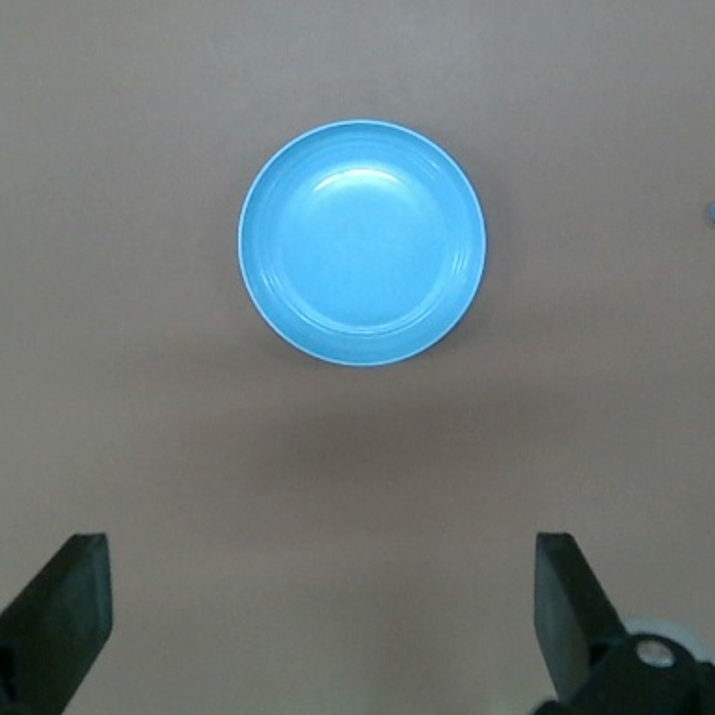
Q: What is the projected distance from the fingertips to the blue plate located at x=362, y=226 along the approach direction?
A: Roughly 431 millimeters
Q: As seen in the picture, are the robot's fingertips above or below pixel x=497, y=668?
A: Above
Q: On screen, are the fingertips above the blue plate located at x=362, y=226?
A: No
